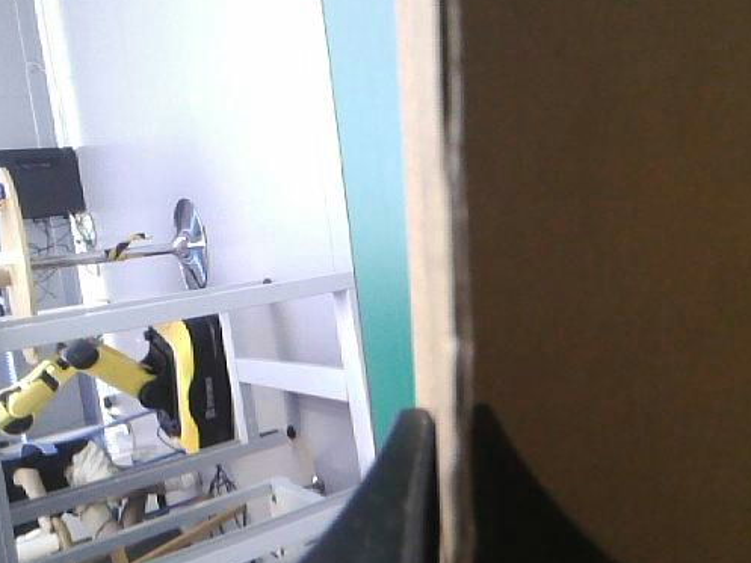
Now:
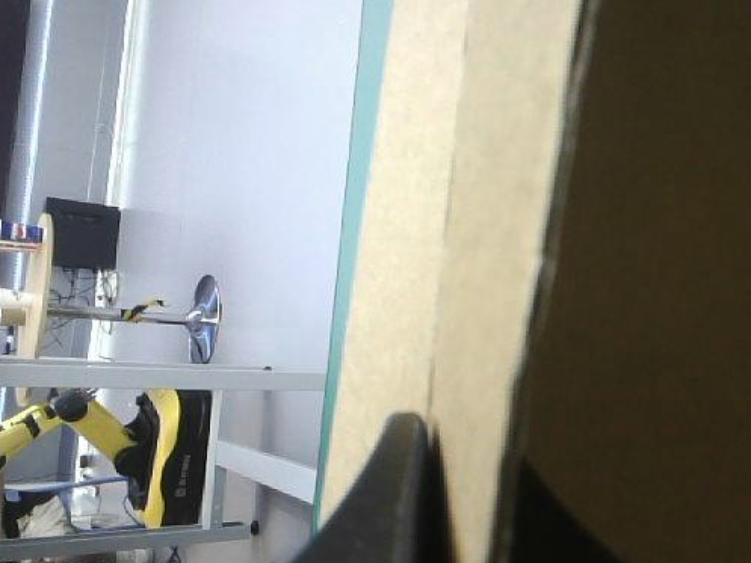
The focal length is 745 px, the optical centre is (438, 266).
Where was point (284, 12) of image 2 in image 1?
out of view
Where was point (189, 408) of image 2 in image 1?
[199, 334]
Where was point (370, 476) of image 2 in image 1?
on the gripper
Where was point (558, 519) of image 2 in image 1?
on the gripper
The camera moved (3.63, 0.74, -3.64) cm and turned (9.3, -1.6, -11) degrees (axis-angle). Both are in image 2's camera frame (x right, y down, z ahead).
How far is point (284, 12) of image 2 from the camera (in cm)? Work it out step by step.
Same point in image 1: out of view, so can't triangulate
Estimated depth ≈ 285.2 cm
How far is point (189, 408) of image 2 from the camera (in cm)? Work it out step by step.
Same point in image 1: (199, 334)
Lens distortion: small
With the camera's turn undone = (199, 334) rotated by (-9.3, 1.6, 11) degrees = (196, 411)
Parallax in x = 196 − 189 = 7 px, too small to triangulate
Estimated depth ≈ 249.5 cm
